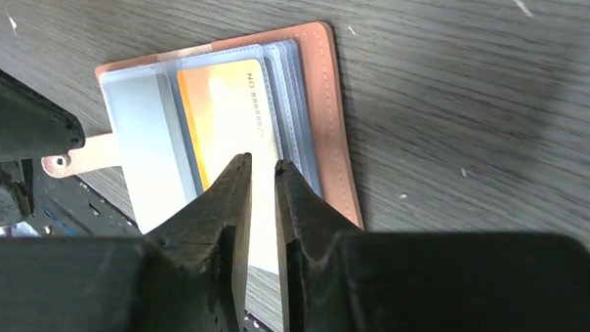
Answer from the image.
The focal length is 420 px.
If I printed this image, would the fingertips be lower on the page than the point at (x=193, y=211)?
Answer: no
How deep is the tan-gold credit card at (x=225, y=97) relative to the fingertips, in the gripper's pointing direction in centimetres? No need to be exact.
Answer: 3
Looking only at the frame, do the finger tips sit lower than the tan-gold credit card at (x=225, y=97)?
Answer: yes
